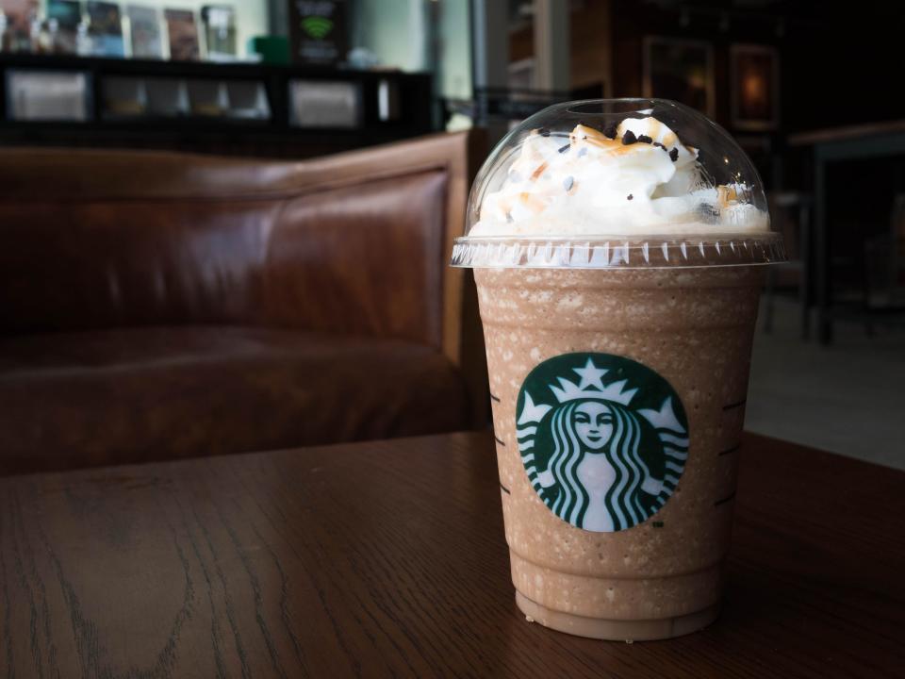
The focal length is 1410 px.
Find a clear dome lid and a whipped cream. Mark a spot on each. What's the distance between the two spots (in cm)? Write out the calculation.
Clear dome lid: at (617, 192), depth ≈ 42.3 cm
Whipped cream: at (613, 188), depth ≈ 42.4 cm
Gap in the image plane ≈ 0.2 cm
Depth gap = 42.4 - 42.3 = 0.1 cm
Straight-line distance = √(gap in the image plane² + depth gap²) = √(0.2² + 0.1²) = 0.2 cm
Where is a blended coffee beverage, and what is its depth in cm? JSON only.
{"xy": [619, 356], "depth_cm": 42.3}
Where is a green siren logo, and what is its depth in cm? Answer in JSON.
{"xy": [600, 438], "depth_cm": 42.7}
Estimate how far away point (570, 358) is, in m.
0.428
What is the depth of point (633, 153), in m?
0.427
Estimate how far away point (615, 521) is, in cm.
43.2
